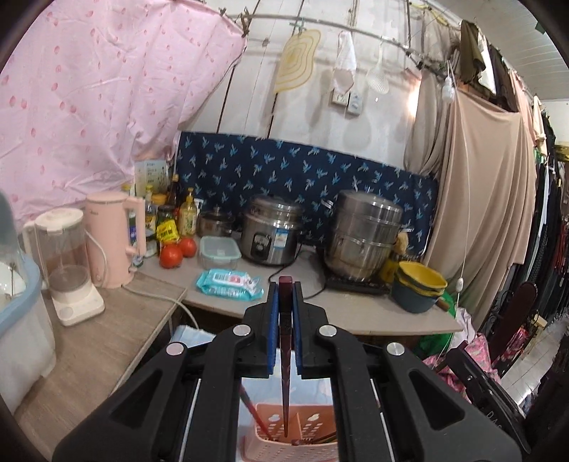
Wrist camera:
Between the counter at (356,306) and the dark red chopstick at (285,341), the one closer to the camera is the dark red chopstick.
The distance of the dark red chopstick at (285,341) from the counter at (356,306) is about 69.2cm.
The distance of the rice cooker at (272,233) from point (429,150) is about 98.9cm.
